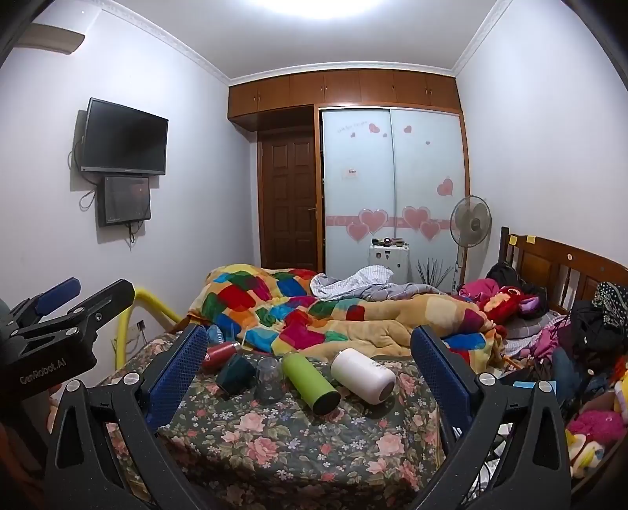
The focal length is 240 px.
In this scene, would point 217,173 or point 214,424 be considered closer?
point 214,424

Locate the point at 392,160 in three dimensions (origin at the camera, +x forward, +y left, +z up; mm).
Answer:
(2098, -827, 957)

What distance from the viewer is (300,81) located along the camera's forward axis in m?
2.070

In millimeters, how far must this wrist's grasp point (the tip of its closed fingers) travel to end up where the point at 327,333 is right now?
810

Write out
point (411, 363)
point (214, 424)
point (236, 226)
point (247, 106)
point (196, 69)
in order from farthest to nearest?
point (236, 226) → point (247, 106) → point (196, 69) → point (411, 363) → point (214, 424)

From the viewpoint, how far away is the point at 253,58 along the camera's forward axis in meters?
1.753

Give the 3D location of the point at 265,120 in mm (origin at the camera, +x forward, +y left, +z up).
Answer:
(2523, 489, 1653)

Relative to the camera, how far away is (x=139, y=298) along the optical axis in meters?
1.330

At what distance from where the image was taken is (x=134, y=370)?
563 mm

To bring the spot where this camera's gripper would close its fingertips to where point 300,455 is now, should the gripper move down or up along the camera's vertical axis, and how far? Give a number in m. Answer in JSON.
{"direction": "down", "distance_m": 0.306}

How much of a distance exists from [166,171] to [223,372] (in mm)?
1665

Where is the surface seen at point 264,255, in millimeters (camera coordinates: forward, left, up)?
(3239, 563, 55)

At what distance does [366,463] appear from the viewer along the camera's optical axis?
0.291 metres

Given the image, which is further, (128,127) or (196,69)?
(196,69)

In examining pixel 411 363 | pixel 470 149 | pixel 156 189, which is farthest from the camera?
pixel 470 149

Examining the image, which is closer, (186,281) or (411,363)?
(411,363)

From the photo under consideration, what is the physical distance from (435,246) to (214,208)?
7.279 feet

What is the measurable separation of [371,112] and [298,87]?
809 mm

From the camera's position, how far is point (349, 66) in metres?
1.896

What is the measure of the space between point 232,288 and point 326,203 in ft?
5.024

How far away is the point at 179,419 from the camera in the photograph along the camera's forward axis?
15.10 inches

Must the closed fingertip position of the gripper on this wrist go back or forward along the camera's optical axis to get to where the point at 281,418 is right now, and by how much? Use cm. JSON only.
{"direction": "forward", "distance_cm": 28.5}

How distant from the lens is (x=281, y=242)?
10.306ft

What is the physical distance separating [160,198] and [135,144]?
0.485 metres

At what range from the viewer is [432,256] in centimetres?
216.7

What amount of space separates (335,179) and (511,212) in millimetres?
1621

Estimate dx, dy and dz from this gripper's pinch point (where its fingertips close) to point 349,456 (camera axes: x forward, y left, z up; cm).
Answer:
(18.5, -7.3, -30.4)
